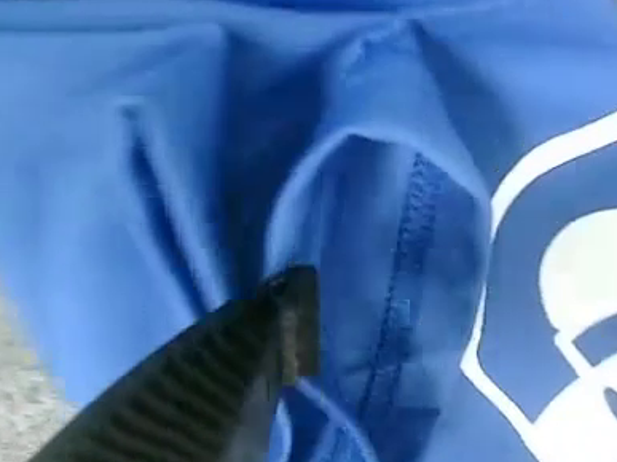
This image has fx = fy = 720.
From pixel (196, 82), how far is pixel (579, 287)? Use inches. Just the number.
3.2

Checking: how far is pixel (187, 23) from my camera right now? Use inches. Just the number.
4.5

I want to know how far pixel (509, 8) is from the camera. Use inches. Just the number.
4.4

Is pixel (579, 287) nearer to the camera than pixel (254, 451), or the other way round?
pixel (254, 451)

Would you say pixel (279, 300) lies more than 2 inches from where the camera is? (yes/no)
yes

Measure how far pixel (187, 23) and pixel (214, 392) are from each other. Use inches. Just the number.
2.3

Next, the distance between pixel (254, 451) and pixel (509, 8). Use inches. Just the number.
3.1

